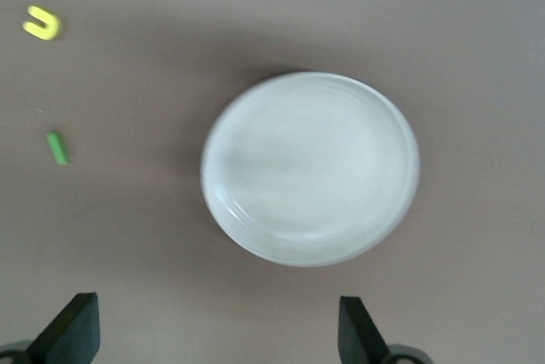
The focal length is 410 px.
sideways move to the matte green bar seen at (x=58, y=148): 17 cm to the left
the matte green bar seen at (x=58, y=148) distance from lens: 39 cm
Up/down to aim the gripper at the matte green bar seen at (x=58, y=148) (camera frame): Up
